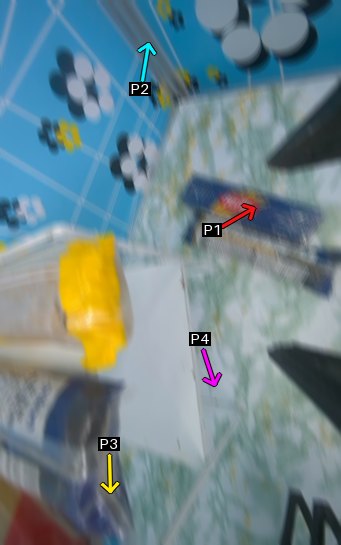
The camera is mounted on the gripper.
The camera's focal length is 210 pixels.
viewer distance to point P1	0.391 m
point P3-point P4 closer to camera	point P3
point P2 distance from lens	0.435 m
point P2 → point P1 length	0.454 m
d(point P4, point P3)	0.369 m
